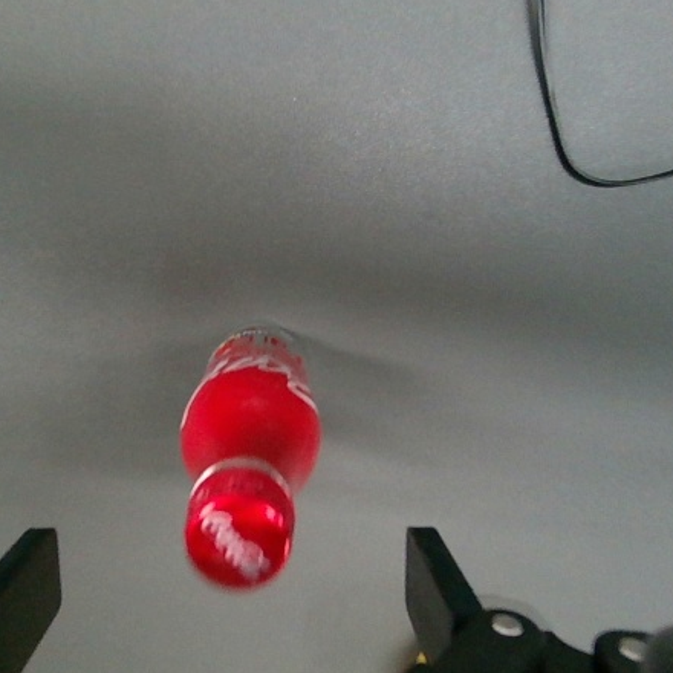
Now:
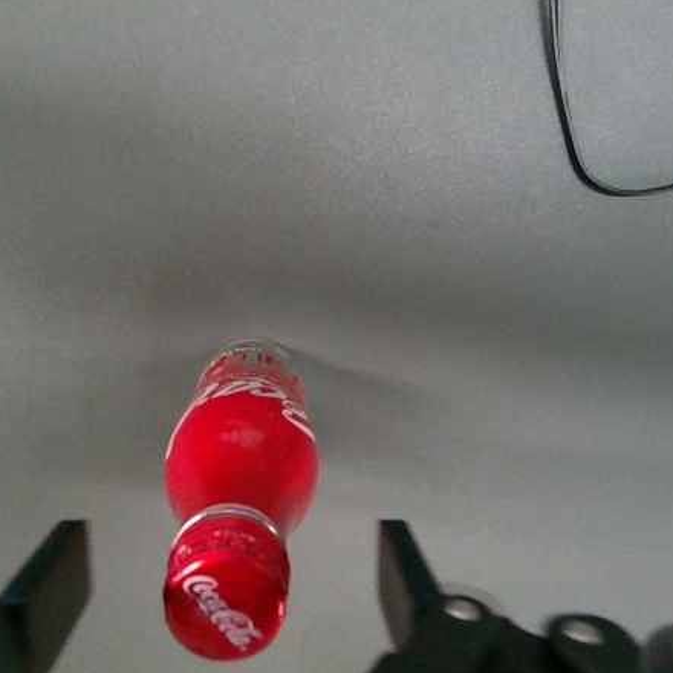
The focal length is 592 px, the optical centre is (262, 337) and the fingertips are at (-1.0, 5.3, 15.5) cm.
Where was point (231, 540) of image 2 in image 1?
[243, 486]
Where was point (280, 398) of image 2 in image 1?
[285, 372]
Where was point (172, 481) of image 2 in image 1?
[187, 443]
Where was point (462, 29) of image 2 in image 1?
[454, 30]
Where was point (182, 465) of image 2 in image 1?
[197, 428]
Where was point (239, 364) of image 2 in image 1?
[247, 345]
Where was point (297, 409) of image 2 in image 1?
[300, 382]
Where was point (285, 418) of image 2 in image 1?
[289, 389]
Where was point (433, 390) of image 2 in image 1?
[430, 372]
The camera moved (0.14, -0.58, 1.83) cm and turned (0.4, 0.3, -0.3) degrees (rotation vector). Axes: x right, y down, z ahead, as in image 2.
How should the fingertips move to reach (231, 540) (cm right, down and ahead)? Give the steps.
Same point in image 1: (243, 486)
Lens distortion: small
With the camera's turn undone = (243, 486) rotated by (-0.4, -0.3, 0.3) degrees = (239, 490)
Disparity in y = 490 - 540 = -50 px
Pixels from centre = 490 - 337 = 153 px
Depth = (focal length × move down - pixels from centre × move ahead) / disparity = (592 × (-0.58) - 153 × 1.83) / (-50) = (-343.36 - 279.99) / (-50) = -623.35 / (-50) = 12.5 cm
Right of the camera = (x - centre x) × depth / focal length = (231 - 262) × 12.5 / 592 = -0.7 cm
Down from the camera = (y - centre y) × depth / focal length = (540 - 337) × 12.5 / 592 = 4.3 cm
From the fingertips = (right, down, depth) - fingertips = (-0.7, 4.3, 12.5) - (-1.0, 5.3, 15.5) = (0.3, -1.0, -3.0) cm
Between the fingers? maybe
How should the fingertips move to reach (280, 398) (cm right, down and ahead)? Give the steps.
Same point in image 1: (285, 372)
Lens distortion: small
With the camera's turn undone = (285, 372) rotated by (-0.4, -0.3, 0.3) degrees = (282, 376)
Disparity in y = 376 - 398 = -22 px
Pixels from centre = 376 - 337 = 39 px
Depth = (focal length × move down - pixels from centre × move ahead) / disparity = (592 × (-0.58) - 39 × 1.83) / (-22) = (-343.36 - 71.37) / (-22) = -414.73 / (-22) = 18.9 cm
Right of the camera = (x - centre x) × depth / focal length = (280 - 262) × 18.9 / 592 = 0.6 cm
Down from the camera = (y - centre y) × depth / focal length = (398 - 337) × 18.9 / 592 = 1.9 cm
From the fingertips = (right, down, depth) - fingertips = (0.6, 1.9, 18.9) - (-1.0, 5.3, 15.5) = (1.6, -3.4, 3.4) cm
Between the fingers? no
